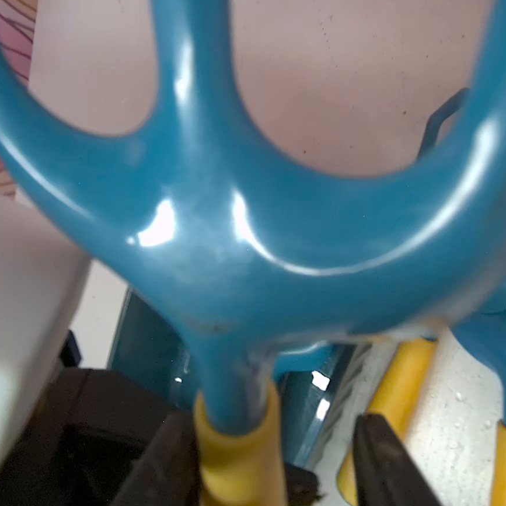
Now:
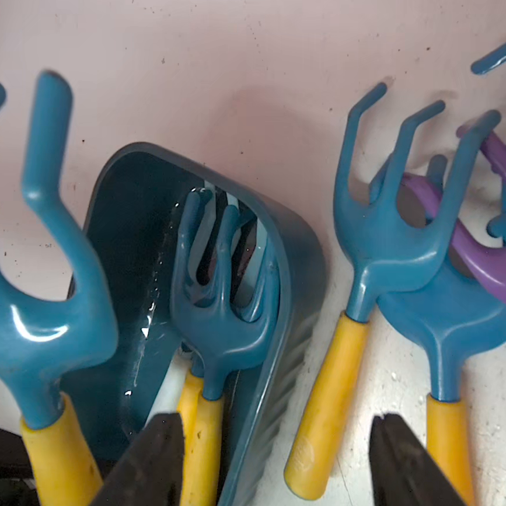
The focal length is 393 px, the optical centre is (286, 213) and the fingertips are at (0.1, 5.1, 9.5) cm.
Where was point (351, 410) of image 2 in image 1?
[410, 425]
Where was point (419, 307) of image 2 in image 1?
[496, 331]
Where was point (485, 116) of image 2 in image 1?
out of view
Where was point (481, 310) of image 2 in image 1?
out of view
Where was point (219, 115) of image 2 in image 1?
[282, 111]
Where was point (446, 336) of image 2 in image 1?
out of view
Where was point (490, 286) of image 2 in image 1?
out of view
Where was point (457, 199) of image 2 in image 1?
out of view
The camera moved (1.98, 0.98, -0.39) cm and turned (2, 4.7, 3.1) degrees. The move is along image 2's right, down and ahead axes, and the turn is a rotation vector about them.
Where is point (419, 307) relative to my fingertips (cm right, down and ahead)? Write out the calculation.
Match in image 1: (496, 331)
Lens distortion: small
Without the rotation = (496, 331) rotated by (-2, -4.7, -3.1) degrees = (464, 331)
Disparity in x = 464 - 419 = 45 px
Pixels from centre = 464 - 286 = 178 px
Depth = (focal length × move right - pixels from centre × move ahead) / disparity = (393 × 1.98 - 178 × (-0.39)) / 45 = (778.14 - (-69.42)) / 45 = 847.56 / 45 = 18.8 cm
Right of the camera ≈ 6.4 cm
Down from the camera ≈ 4.2 cm
From the fingertips = (right, down, depth) - fingertips = (6.4, 4.2, 18.8) - (0.1, 5.1, 9.5) = (6.3, -0.9, 9.3) cm
Between the fingers? no
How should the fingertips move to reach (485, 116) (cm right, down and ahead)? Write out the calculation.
Match in image 1: out of view, so can't triangulate
Depth by eye ≈ 18.1 cm
Right of the camera ≈ 9.2 cm
Down from the camera ≈ -4.2 cm
From the fingertips = (right, down, depth) - fingertips = (9.2, -4.2, 18.1) - (0.1, 5.1, 9.5) = (9.1, -9.3, 8.6) cm
Between the fingers? no
